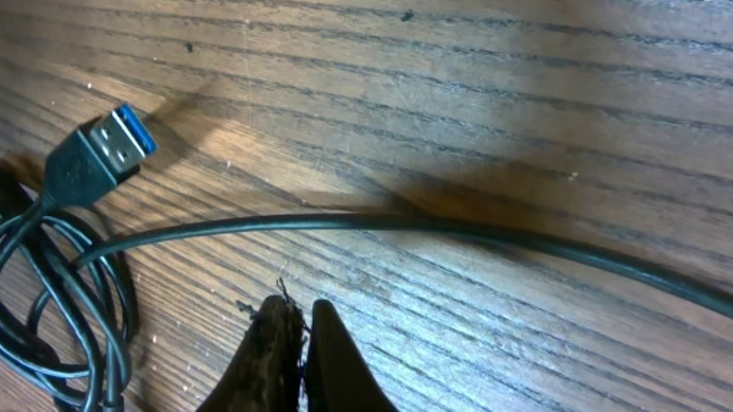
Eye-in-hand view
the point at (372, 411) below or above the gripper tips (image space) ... below
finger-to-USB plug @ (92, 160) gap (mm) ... 59
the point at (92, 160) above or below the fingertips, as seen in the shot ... above
